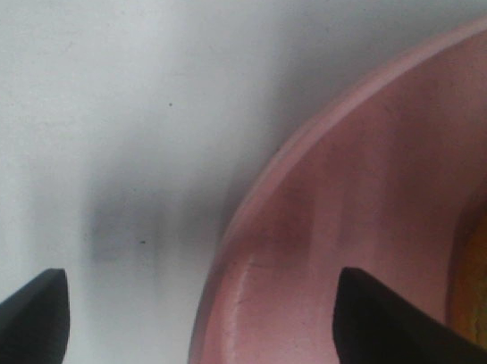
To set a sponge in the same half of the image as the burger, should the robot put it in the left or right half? Right.
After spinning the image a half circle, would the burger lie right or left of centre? Left.
